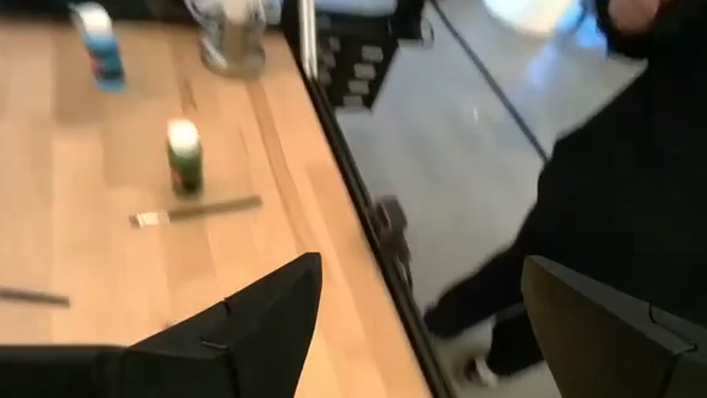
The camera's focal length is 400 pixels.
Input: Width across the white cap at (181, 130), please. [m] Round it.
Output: 0.03
